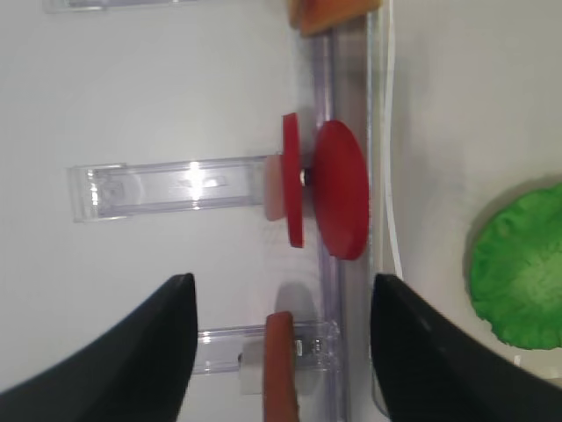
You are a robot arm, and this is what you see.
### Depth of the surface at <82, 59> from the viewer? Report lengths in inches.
The surface at <82, 59> sits about 11.4in away.

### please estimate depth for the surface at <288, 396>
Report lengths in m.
0.230m, roughly.

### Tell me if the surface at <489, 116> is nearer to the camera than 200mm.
nope

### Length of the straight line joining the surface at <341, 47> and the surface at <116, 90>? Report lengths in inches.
Looks like 6.1in.

